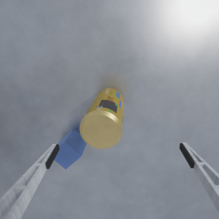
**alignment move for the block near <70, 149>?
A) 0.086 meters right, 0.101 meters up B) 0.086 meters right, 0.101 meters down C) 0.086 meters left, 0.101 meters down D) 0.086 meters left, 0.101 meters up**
C

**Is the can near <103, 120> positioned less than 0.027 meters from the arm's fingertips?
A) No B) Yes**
A

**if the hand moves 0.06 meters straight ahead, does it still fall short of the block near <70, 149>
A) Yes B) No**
A

